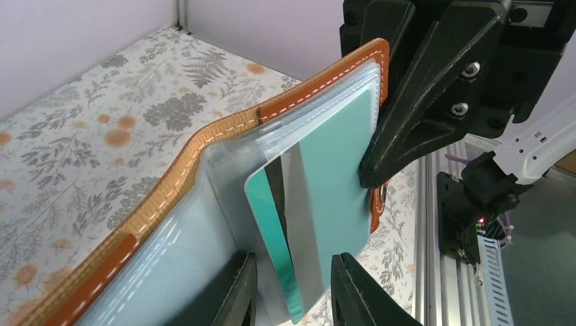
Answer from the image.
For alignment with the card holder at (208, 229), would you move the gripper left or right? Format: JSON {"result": "left"}
